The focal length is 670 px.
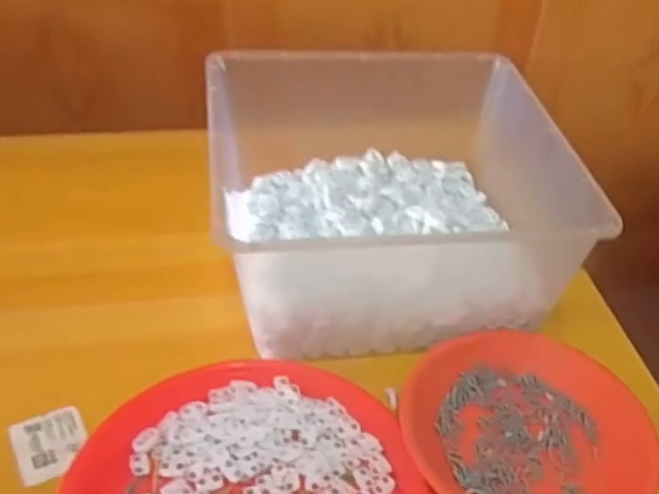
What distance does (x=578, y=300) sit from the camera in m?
0.634

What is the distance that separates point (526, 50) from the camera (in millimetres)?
1008

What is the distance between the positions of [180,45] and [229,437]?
622 mm

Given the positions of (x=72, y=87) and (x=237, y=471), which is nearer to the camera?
(x=237, y=471)

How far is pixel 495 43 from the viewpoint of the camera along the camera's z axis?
974 mm

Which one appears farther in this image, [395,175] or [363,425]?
[395,175]

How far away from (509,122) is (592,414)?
0.291m

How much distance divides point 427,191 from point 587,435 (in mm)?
300

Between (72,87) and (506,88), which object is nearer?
(506,88)

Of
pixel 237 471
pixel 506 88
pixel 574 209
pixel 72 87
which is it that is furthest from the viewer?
pixel 72 87

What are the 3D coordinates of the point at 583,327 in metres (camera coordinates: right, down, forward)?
(0.240, 0.077, 0.610)

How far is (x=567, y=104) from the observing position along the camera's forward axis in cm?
107.9

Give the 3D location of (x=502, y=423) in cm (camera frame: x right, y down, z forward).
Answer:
(13.9, 14.2, 50.9)

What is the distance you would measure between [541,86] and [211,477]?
837 mm

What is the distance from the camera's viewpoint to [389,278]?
1.900 feet

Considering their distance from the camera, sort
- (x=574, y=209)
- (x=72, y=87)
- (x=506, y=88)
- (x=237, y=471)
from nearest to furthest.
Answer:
(x=237, y=471) → (x=574, y=209) → (x=506, y=88) → (x=72, y=87)

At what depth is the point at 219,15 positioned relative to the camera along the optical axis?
0.922m

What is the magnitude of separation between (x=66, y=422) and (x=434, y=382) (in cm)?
28.2

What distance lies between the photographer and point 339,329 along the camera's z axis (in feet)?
1.789

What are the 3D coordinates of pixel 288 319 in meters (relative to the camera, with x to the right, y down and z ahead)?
(-0.031, 0.059, 0.524)

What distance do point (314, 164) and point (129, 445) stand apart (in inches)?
13.99

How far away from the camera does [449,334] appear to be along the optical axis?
56.3 centimetres

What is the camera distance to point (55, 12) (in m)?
0.924
